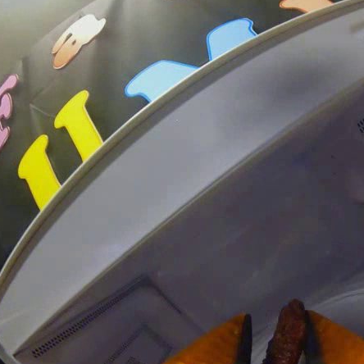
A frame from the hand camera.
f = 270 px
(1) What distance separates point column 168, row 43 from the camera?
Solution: 24 inches.
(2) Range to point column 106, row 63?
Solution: 26 inches.
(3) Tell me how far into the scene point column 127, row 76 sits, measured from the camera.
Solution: 24 inches.
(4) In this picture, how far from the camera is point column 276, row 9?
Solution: 21 inches.
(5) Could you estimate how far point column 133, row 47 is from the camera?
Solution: 25 inches.
